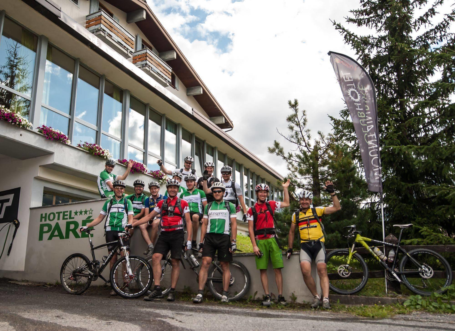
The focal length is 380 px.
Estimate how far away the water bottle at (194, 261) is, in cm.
694.5
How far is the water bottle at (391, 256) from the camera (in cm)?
696.5
